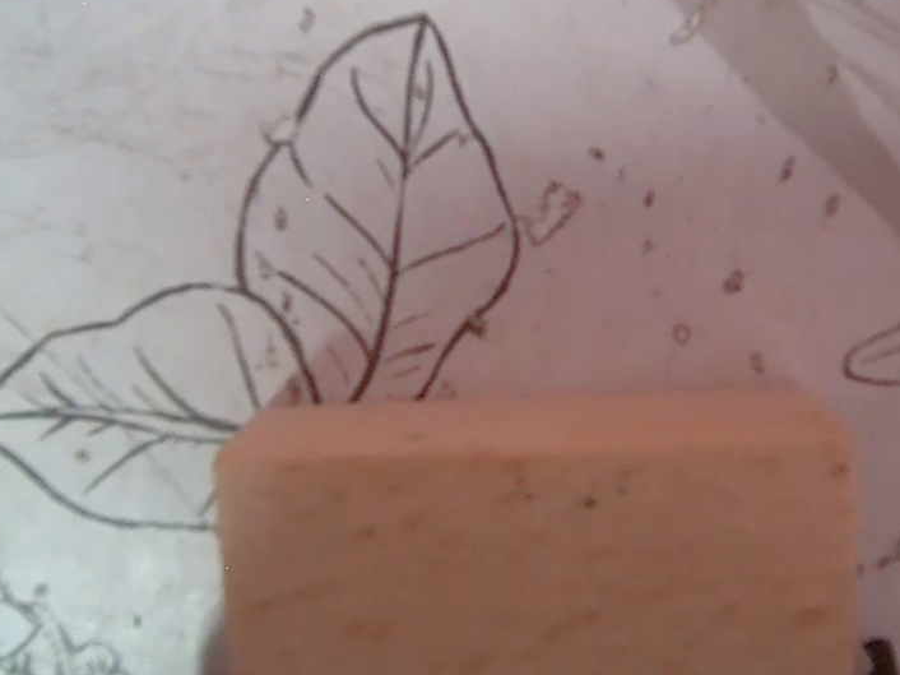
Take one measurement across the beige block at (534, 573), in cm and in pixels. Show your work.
Real size ≈ 5.9 cm
Edges: (226, 585), (854, 562)
Size in the image = √((854 - 226)² + (585 - 562)²) = 628 px
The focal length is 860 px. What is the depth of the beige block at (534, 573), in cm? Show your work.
Distance from the camera = focal length × real size / size in the image = 860 × 5.9 / 628 = 8.1 cm
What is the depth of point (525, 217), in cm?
9.1
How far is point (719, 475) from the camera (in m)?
0.079
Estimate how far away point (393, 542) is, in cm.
8.0
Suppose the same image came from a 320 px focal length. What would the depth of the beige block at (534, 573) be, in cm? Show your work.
Distance from the camera = focal length × real size / size in the image = 320 × 5.9 / 628 = 3.0 cm
